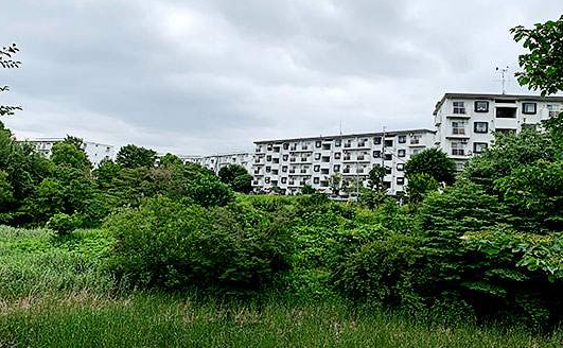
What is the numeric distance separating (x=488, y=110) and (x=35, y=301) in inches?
1467

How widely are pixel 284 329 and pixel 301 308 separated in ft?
4.84

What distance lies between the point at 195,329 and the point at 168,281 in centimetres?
261

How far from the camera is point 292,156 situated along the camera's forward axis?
66222 millimetres

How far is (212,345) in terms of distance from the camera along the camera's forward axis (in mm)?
5271

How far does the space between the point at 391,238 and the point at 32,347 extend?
20.4 ft

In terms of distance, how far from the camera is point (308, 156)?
6385 centimetres

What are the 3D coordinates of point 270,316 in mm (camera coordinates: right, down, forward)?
(-163, 2404, 6802)

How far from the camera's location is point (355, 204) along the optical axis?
64.7 ft

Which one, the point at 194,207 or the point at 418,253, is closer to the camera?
the point at 418,253

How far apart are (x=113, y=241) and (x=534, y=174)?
10468 millimetres

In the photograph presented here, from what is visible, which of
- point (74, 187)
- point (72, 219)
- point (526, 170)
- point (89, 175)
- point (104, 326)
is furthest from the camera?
point (89, 175)

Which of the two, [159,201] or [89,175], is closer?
[159,201]

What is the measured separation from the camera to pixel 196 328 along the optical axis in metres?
5.96

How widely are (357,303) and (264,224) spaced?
247cm

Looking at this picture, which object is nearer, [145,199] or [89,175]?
[145,199]

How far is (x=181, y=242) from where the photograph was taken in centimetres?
850

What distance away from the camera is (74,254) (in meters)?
10.5

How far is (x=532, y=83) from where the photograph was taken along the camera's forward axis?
2660mm

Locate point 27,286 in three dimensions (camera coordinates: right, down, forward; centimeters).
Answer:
(-473, 209, 783)

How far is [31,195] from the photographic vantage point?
65.3 ft

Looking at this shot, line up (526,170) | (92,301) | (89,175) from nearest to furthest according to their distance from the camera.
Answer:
(526,170)
(92,301)
(89,175)

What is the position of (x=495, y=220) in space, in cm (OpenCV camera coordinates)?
(425, 91, 755)
